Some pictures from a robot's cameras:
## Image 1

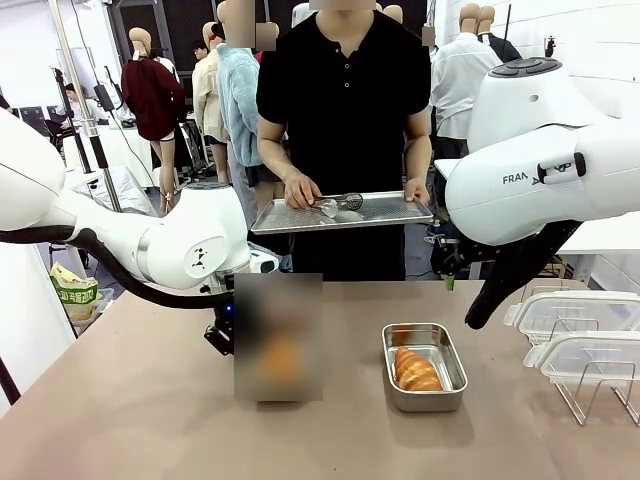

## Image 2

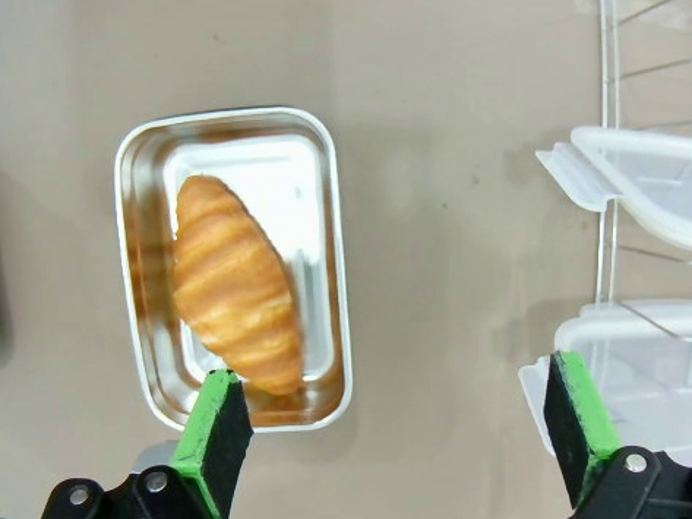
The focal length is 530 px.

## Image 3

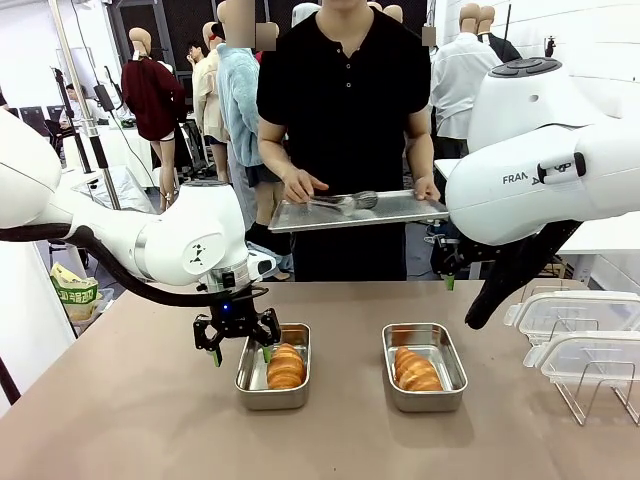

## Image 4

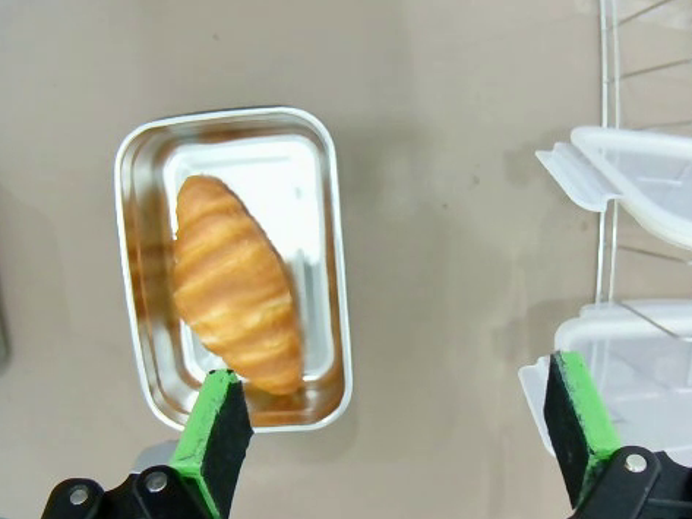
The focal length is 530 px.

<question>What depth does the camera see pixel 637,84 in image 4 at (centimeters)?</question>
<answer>32</answer>
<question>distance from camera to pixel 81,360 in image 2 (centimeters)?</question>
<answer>36</answer>
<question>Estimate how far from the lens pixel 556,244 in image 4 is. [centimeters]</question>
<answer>34</answer>
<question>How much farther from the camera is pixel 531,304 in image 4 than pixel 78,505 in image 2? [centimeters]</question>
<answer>26</answer>
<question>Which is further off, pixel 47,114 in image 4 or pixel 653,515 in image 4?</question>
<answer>pixel 47,114 in image 4</answer>
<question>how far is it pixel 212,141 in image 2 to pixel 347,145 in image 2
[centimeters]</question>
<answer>9</answer>
